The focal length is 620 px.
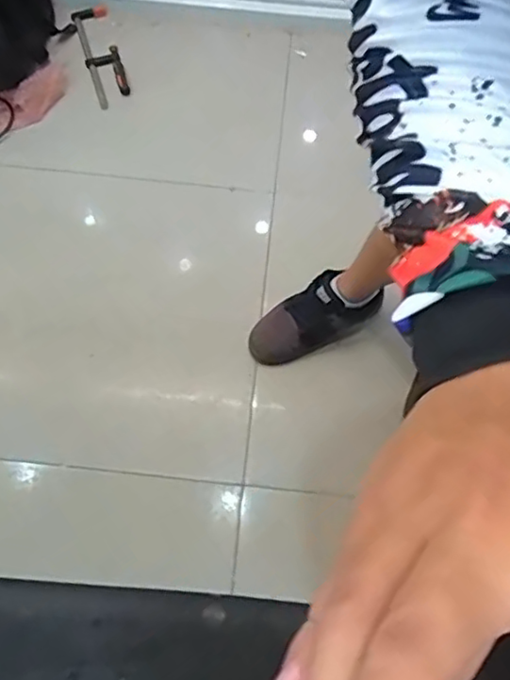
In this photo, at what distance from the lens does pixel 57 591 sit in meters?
0.287

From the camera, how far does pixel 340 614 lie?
0.537 feet

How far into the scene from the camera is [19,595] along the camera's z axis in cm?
28.5

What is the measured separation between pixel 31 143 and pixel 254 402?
2.495ft

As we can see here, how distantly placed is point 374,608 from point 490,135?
189mm

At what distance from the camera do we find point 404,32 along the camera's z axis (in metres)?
0.271

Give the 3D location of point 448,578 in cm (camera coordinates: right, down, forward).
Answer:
(4.8, 5.8, 15.6)

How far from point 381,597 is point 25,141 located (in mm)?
1377

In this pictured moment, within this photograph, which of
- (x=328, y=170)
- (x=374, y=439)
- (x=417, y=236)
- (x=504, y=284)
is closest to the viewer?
(x=504, y=284)

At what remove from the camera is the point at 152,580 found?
107.2 cm

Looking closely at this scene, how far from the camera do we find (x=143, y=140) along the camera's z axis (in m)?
1.376

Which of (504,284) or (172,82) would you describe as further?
(172,82)

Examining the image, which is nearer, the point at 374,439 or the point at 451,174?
the point at 451,174

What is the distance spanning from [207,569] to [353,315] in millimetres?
501

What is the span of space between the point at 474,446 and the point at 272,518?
0.892 m

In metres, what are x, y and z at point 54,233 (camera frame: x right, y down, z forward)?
(-0.425, -0.228, 1.302)

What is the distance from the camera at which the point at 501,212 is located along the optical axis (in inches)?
9.00

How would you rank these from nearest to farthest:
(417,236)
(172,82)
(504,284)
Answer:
(504,284)
(417,236)
(172,82)

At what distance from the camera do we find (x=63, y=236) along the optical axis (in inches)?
51.58

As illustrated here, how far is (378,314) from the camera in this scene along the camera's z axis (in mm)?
1139

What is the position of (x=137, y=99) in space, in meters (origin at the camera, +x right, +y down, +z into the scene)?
(-0.271, -0.554, 1.390)

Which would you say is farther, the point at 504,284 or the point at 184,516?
the point at 184,516

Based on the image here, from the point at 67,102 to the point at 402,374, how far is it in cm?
93.7
